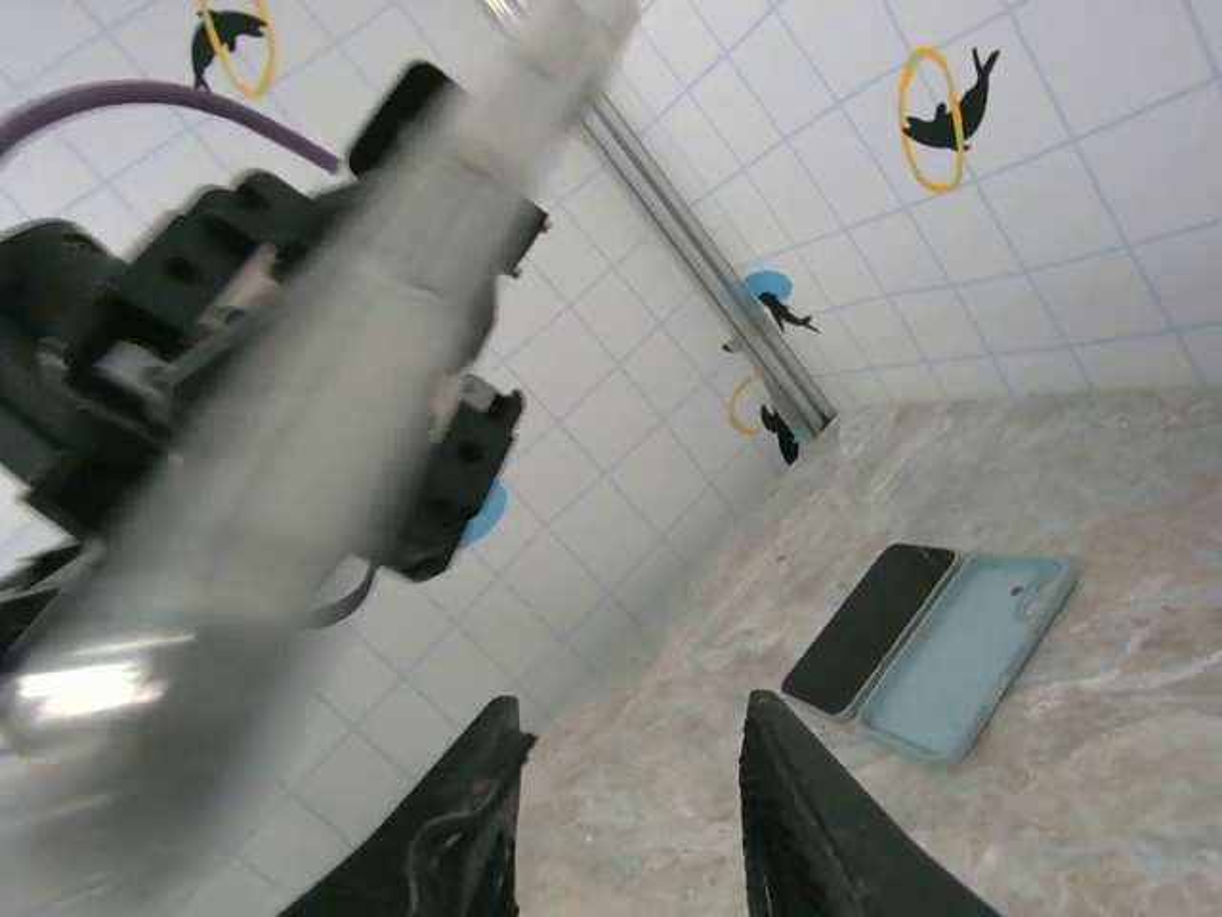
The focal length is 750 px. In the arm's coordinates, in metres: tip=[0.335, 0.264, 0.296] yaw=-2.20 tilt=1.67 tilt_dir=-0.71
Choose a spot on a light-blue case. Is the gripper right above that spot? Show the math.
Light-blue case: pixel (965, 656)
Going straight down, the gripper lands: below the image
Offset right in the image ≈ 0.034 m
Offset up in the image ≈ 0.310 m
Image right, in the arm's axes = (cos(yaw), sin(yaw)) = (cos(-2.20), sin(-2.20)) = (-0.589, -0.808)
Image up, in the arm's axes = (-sin(yaw), cos(yaw)) = (0.808, -0.589)
Move = offset right * image right + offset up * image up = 0.034 * (-0.589, -0.808) + 0.310 * (0.808, -0.589) = (0.230, -0.210) m
Goal = tip + move = (0.335, 0.264) + (0.230, -0.210) = (0.565, 0.054) m
Distance to move = sqrt(0.230^2 + (-0.210)^2) = 0.311 m
Lined up (within 0.02 m)? 0.311 >= 0.02, so no
